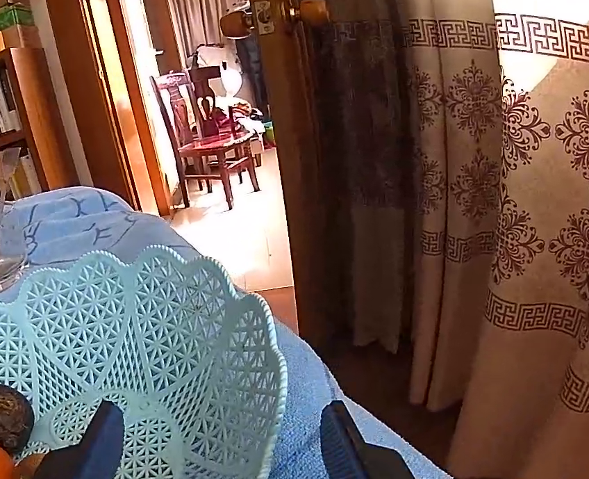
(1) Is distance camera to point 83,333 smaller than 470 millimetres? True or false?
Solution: true
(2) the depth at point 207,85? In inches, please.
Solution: 115.2 inches
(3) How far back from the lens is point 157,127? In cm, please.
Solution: 249.1 centimetres
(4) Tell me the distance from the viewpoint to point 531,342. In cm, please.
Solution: 58.1 centimetres
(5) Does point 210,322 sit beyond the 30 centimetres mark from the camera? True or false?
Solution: false
